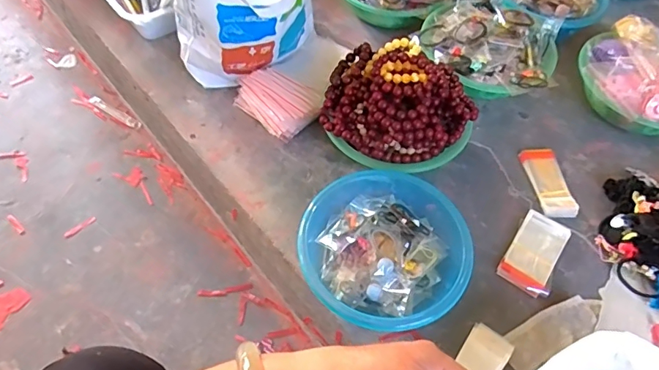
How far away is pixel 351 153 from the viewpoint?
72.9 cm

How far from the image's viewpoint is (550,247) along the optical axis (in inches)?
27.83

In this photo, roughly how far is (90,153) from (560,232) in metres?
0.916

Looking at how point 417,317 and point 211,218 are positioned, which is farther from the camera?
point 211,218

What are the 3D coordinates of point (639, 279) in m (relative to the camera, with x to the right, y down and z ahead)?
(0.450, 0.137, 0.689)

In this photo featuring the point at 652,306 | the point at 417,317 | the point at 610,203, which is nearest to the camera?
the point at 417,317

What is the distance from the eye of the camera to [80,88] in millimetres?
1111

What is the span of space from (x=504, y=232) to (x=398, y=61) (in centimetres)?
30.4

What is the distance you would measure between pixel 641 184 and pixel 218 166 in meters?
0.673

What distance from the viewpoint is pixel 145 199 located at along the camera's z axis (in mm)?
954

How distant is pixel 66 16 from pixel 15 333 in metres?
0.732

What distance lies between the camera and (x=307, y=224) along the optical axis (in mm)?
645

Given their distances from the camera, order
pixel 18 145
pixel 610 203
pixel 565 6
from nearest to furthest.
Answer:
pixel 610 203, pixel 565 6, pixel 18 145

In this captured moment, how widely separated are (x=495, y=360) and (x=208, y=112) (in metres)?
0.601

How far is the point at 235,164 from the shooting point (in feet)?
2.573

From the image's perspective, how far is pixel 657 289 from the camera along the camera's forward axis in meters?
0.666

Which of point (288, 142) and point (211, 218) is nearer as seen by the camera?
point (288, 142)

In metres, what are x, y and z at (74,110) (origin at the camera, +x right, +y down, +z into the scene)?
(-0.579, -0.170, 1.078)

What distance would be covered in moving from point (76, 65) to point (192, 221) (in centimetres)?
54.6

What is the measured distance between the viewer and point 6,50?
1174 mm

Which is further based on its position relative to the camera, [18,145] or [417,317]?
[18,145]

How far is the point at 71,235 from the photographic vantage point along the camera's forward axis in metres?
0.899

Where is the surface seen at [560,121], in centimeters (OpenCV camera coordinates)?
(42.3, -11.7, 87.1)
